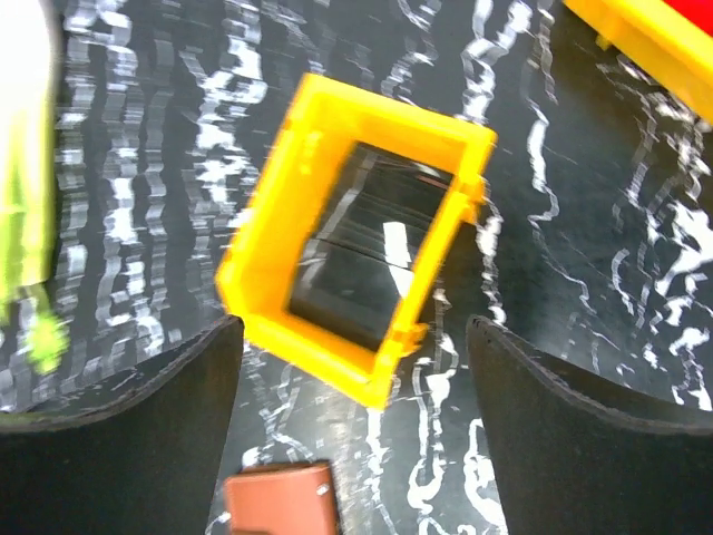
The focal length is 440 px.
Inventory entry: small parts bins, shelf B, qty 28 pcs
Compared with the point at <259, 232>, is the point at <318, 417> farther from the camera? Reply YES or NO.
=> YES
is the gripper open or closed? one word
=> Open
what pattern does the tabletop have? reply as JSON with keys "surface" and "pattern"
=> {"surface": "tabletop", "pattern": "white marble-like veins on black"}
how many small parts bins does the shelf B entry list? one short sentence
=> The entry lists 28 pcs of small parts bins.
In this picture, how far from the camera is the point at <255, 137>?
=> 0.365 metres
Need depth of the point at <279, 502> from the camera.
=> 0.315 metres
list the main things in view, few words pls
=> yellow open bin, brown item, green-and-white item, part of a yellow and red item, dark gripper fingers
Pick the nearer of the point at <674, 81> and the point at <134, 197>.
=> the point at <674, 81>
